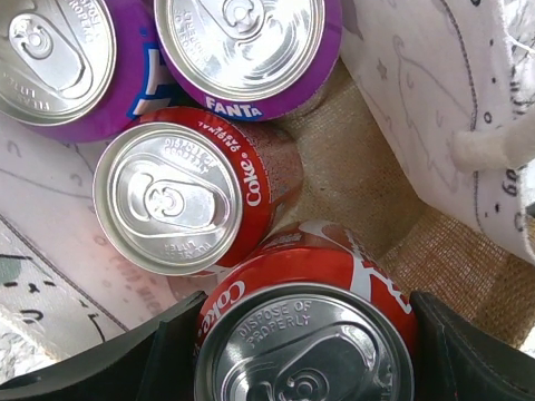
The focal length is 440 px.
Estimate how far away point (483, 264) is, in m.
0.16
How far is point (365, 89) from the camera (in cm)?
23.8
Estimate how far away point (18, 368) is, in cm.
30.0
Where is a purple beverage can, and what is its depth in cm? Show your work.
Pixel: (251, 41)
Edges: (162, 47), (339, 47)
Size in the image = 339 − 162 = 177 px
True size ≈ 5.8 cm
Depth = focal length × true size ÷ size in the image = 440 × 5.8 ÷ 177 = 14.4 cm
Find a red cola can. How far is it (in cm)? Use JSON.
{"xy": [304, 369], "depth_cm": 10.4}
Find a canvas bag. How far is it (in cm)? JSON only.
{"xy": [47, 269], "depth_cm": 13.8}
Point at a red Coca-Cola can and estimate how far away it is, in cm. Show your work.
Pixel: (193, 185)
Edges: (177, 275), (212, 115)
Size in the image = √((212 − 177)² + (275 − 115)²) = 164 px
True size ≈ 5.9 cm
Depth = focal length × true size ÷ size in the image = 440 × 5.9 ÷ 164 = 15.8 cm
